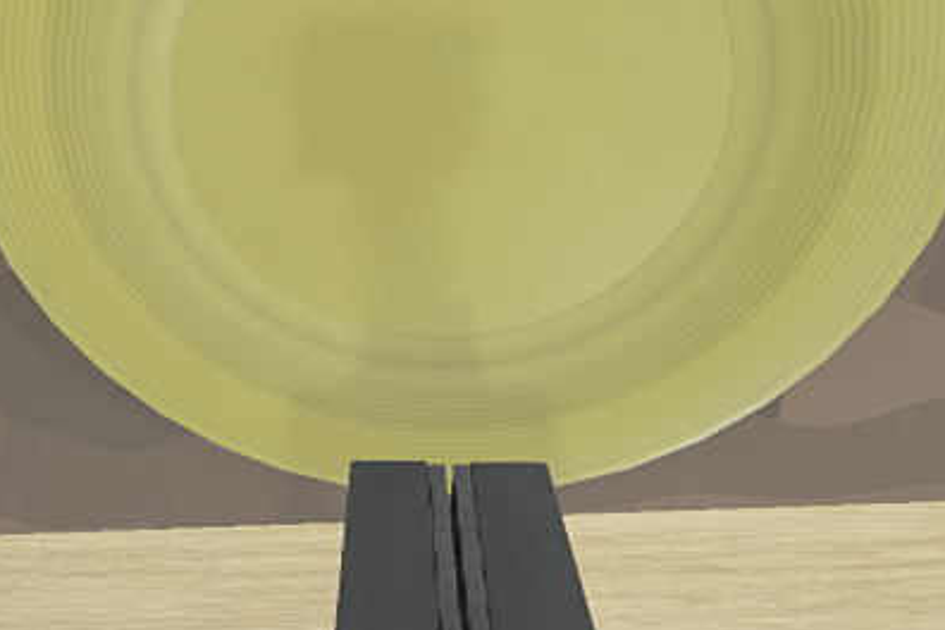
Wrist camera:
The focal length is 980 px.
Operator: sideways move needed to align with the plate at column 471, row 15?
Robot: Right: 1.2 cm
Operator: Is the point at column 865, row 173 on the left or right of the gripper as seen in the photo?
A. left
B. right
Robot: B.
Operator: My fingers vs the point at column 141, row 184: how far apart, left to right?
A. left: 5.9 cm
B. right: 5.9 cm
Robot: A.
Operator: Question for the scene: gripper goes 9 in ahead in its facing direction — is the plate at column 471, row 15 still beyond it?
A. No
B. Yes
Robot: A.
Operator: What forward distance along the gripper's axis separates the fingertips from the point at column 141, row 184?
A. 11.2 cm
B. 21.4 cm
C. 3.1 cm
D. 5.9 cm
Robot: A.
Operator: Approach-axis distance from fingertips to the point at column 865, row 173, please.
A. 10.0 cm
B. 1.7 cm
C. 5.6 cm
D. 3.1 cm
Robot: A.
